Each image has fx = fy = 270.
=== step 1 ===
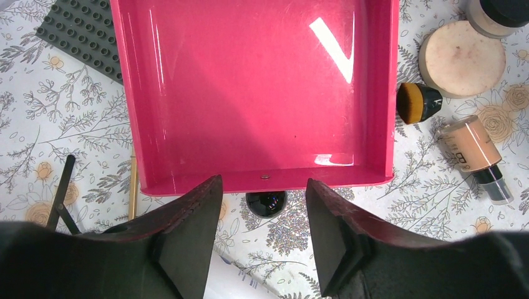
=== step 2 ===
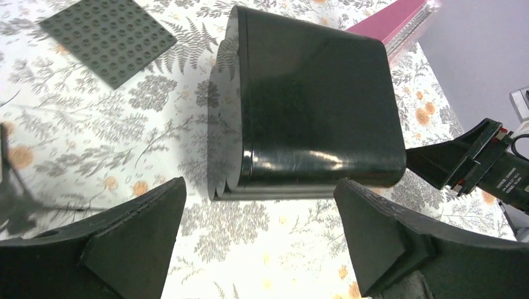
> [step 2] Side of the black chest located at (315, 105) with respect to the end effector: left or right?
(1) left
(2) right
(2) right
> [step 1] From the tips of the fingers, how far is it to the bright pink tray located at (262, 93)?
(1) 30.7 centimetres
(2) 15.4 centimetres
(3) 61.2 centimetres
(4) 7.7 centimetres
(4) 7.7 centimetres
